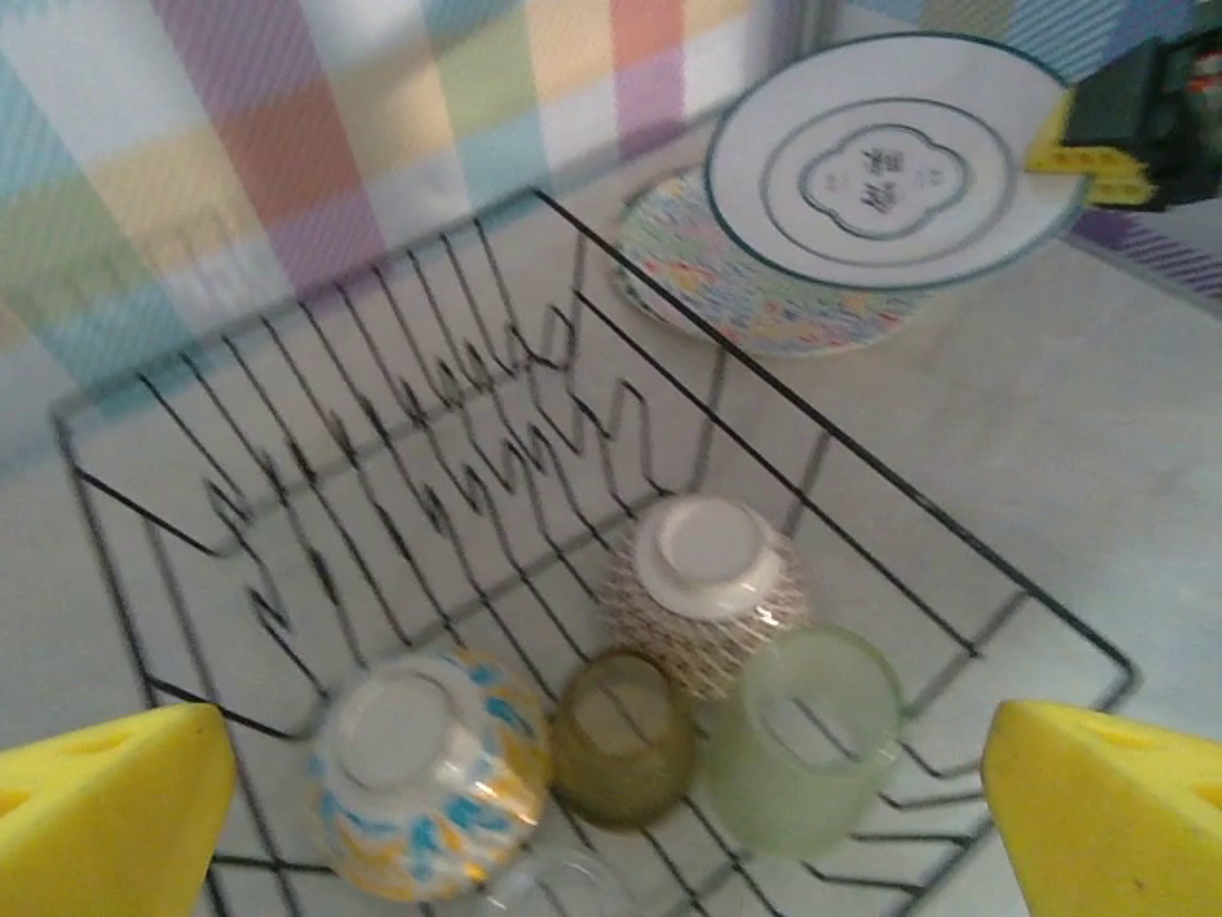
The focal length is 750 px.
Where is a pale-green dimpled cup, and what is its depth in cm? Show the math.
Location: (804, 746)
Opposite edges: (728, 700), (880, 785)
Apparent size = √((880 - 728)² + (785 - 700)²) = 174 px
Actual size ≈ 6.0 cm
Depth = focal length · actual size / apparent size = 750 · 6.0 / 174 = 25.9 cm
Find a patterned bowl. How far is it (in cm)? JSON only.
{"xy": [430, 765], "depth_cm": 32.2}
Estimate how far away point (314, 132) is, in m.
0.563
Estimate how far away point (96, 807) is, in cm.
7.0
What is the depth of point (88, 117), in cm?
47.1
